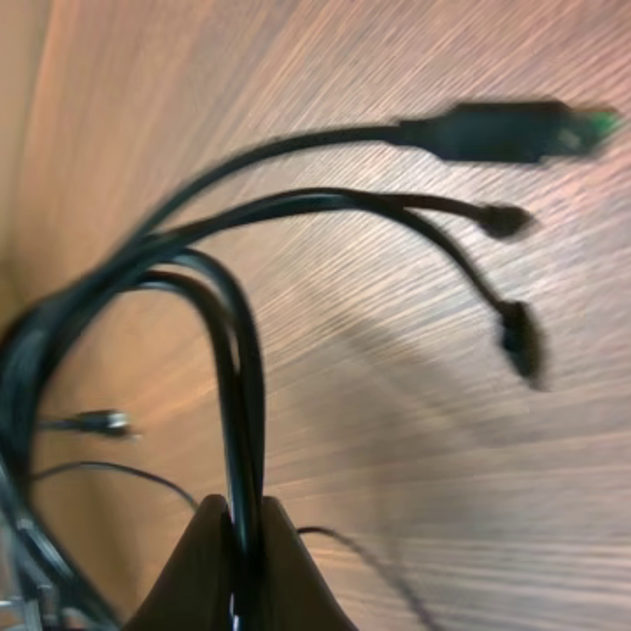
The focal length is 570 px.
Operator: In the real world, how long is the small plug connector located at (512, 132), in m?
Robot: 0.085 m.
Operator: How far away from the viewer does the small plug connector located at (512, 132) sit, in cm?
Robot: 21.3 cm.
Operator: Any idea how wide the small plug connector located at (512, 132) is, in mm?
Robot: 22 mm.
